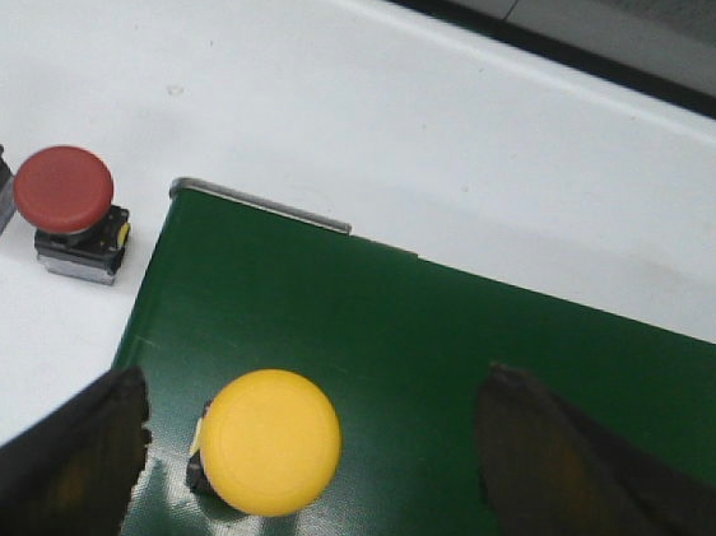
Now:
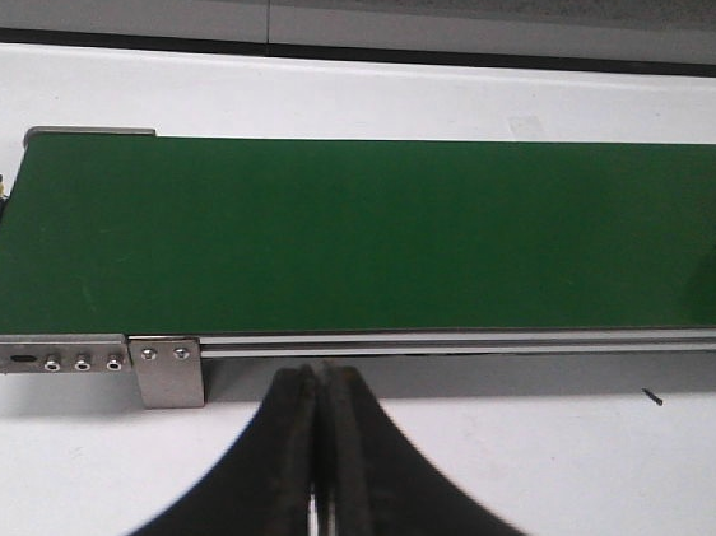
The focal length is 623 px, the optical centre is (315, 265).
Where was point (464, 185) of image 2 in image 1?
out of view
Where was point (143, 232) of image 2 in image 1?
hidden
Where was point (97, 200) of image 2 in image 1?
[256, 342]
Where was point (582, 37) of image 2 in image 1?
out of view
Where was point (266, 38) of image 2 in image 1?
[506, 14]
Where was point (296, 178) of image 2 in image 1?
[527, 370]
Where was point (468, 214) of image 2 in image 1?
out of view
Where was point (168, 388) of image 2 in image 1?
out of view
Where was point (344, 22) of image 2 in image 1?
[622, 32]
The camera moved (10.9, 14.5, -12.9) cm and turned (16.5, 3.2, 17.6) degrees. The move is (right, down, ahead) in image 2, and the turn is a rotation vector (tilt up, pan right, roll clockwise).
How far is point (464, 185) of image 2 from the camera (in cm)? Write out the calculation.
Same point in image 1: out of view, so can't triangulate
Estimated depth ≈ 39.0 cm
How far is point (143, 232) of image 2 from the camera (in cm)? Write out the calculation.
Same point in image 1: hidden, so can't triangulate
Estimated depth ≈ 34.6 cm
